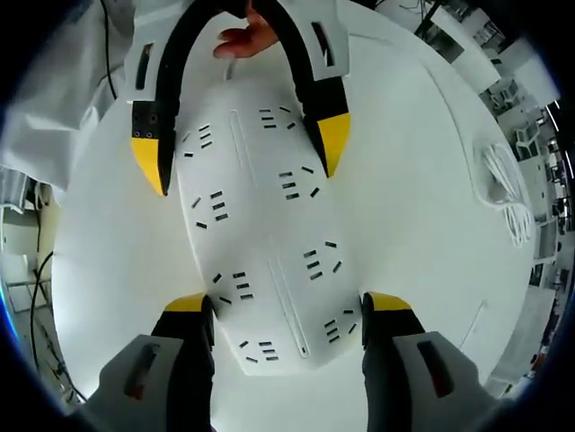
1. Is the table near <422, 207> less than 6.8 cm out from the lens? Format: JSON
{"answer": false}
2. When you look at this photo, can you tell me which of the two, pixel <349, 184> or the power strip near <260, 234>, is positioned farther away from the camera that took it? Format: JSON
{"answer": "pixel <349, 184>"}
3. Quick one: depth of pixel <190, 167>? Use centimetres. Format: JSON
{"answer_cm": 10.6}
4. How much distance separates the camera from pixel <364, 128>? Use centimetres. Format: JSON
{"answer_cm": 14.5}
